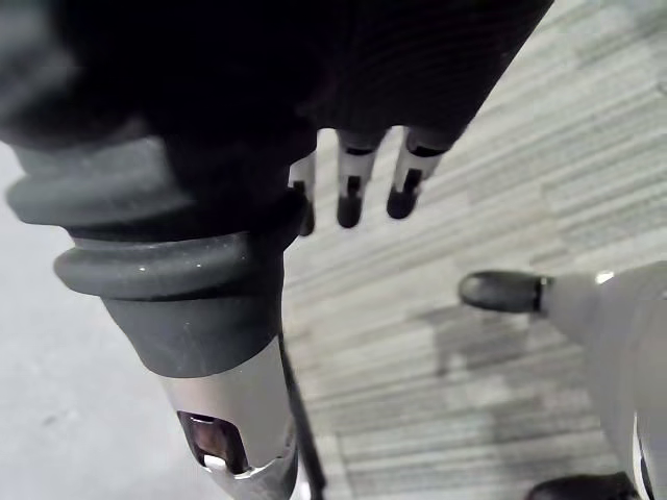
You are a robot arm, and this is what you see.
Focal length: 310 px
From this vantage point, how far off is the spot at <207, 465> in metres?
0.081 m.
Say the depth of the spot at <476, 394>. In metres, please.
0.549 m.
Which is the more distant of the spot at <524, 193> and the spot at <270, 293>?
The spot at <524, 193>.
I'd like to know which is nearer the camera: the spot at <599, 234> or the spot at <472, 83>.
The spot at <472, 83>.
